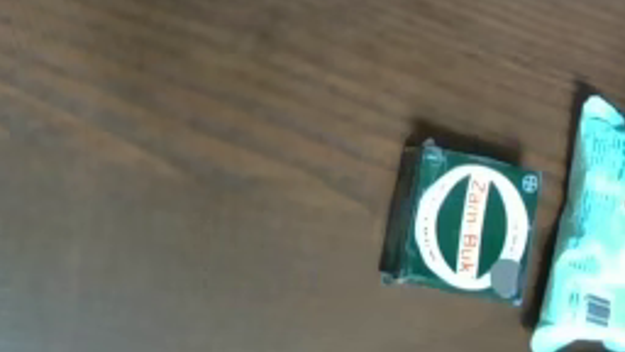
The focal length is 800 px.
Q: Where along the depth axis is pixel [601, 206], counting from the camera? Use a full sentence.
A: The estimated depth of pixel [601, 206] from the camera is 37.3 cm.
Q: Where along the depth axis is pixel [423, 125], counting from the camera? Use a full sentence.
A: The estimated depth of pixel [423, 125] from the camera is 38.2 cm.
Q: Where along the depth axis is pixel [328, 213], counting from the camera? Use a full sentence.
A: The estimated depth of pixel [328, 213] from the camera is 36.7 cm.
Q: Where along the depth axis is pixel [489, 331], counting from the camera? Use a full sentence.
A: The estimated depth of pixel [489, 331] from the camera is 38.4 cm.
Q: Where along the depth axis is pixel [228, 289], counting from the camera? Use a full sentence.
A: The estimated depth of pixel [228, 289] from the camera is 35.3 cm.
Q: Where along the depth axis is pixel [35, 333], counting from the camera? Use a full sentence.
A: The estimated depth of pixel [35, 333] from the camera is 33.1 cm.
